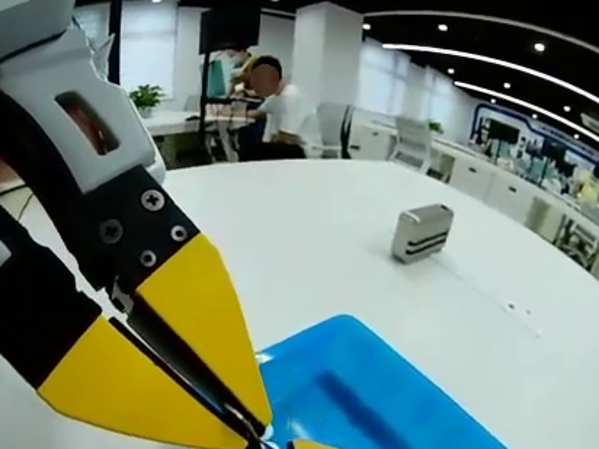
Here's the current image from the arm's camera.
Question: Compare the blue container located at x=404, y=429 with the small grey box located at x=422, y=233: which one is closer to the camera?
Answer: The blue container is nearer the lens.

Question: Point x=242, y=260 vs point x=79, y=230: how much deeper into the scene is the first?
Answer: Point x=242, y=260 is 30.1cm farther back.

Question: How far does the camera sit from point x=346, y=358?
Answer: Close to 20.7cm.

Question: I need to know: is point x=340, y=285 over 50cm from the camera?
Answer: No

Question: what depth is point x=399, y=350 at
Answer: Depth: 25.5cm.

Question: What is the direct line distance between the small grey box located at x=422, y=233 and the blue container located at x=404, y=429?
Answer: Looks like 28.0cm.

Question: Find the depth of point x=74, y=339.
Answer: 4.6cm or so.

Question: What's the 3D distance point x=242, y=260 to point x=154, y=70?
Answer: Around 433.5cm.

